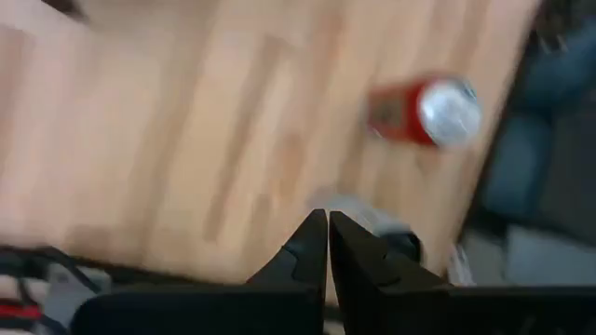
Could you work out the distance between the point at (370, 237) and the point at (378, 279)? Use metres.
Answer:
0.02 metres
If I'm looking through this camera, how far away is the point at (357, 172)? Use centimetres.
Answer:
36 centimetres
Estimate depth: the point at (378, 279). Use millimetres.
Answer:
60 millimetres
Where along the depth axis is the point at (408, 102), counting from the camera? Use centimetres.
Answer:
25 centimetres
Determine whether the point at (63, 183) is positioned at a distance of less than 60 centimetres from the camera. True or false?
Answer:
true
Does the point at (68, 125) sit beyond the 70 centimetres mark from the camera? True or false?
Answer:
false
